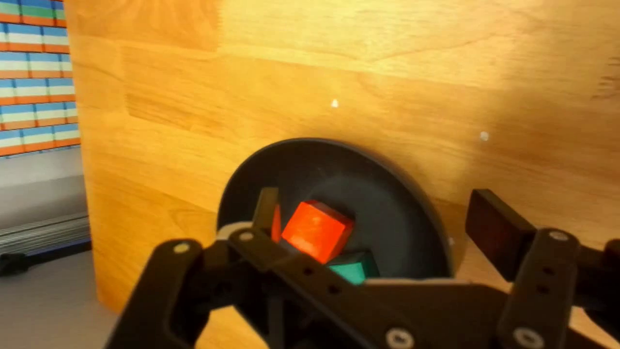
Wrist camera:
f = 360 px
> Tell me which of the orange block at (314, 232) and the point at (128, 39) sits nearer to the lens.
The orange block at (314, 232)
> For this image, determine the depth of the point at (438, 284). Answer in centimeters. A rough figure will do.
10 cm
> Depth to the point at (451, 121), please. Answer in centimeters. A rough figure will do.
23 cm
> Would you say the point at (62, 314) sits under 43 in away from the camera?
Yes
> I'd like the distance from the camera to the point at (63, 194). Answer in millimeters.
723 mm
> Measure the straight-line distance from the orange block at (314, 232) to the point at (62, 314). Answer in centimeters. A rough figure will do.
52 cm
